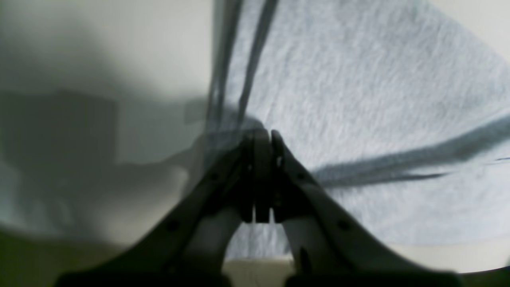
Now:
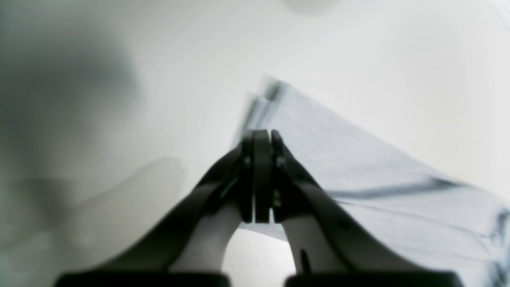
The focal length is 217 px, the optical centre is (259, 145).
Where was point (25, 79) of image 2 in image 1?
out of view
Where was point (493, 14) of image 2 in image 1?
out of view
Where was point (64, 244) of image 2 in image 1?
out of view
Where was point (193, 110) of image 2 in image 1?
out of view
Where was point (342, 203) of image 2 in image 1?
[463, 15]
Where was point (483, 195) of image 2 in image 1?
out of view
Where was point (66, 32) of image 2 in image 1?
out of view
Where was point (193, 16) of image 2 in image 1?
out of view
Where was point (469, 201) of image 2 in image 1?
out of view
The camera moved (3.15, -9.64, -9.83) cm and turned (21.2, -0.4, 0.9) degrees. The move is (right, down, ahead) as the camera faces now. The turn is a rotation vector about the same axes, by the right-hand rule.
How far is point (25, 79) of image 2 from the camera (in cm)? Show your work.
Same point in image 1: out of view, so can't triangulate
Estimated depth: about 19.3 cm
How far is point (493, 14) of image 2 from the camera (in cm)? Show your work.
Same point in image 1: out of view, so can't triangulate
Estimated depth: about 31.2 cm
